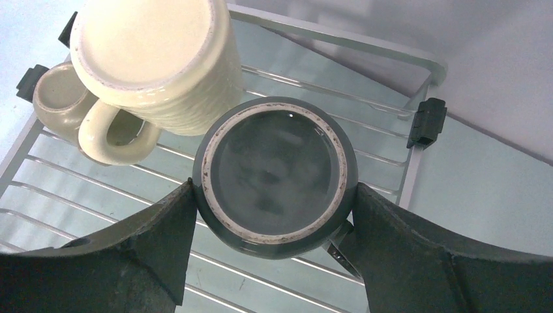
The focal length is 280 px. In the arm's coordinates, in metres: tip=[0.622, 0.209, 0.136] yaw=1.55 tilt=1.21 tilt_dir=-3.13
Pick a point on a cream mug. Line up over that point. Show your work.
Cream mug: pixel (154, 52)
Going straight down, the gripper lands at: (275, 188)
Offset right in the picture ≈ -0.071 m
Offset up in the picture ≈ 0.079 m
Picture right, in the arm's axes = (cos(yaw), sin(yaw)) = (cos(1.55), sin(1.55)) = (0.021, 1.000)
Picture up, in the arm's axes = (-sin(yaw), cos(yaw)) = (-1.000, 0.021)
Move = offset right × picture right + offset up × picture up = -0.071 × (0.021, 1.000) + 0.079 × (-1.000, 0.021) = (-0.080, -0.069) m
New position = tip + move = (0.622, 0.209) + (-0.080, -0.069) = (0.542, 0.140) m
Distance to move = √((-0.080)² + (-0.069)²) = 0.106 m
Already lined up (within 0.02 m)? 0.106 ≥ 0.02, so no
